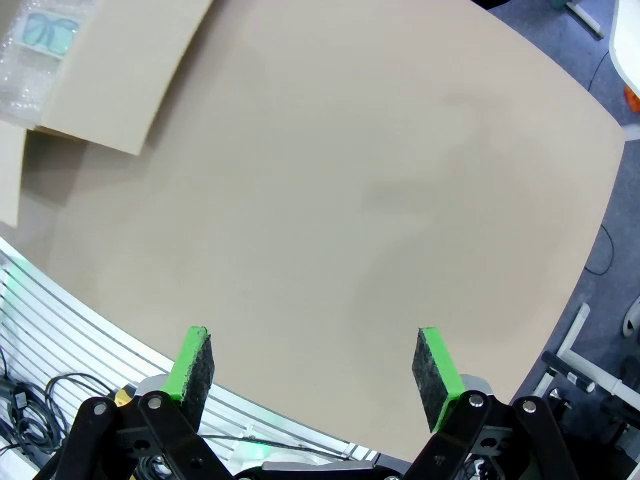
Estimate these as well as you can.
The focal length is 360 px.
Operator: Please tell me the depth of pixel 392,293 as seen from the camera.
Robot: 416 mm
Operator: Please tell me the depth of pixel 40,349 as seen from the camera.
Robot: 552 mm
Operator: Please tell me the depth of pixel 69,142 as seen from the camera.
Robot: 378 mm
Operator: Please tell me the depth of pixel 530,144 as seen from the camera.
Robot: 402 mm
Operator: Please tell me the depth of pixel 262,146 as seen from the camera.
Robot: 389 mm
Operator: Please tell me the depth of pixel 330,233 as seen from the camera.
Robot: 404 mm
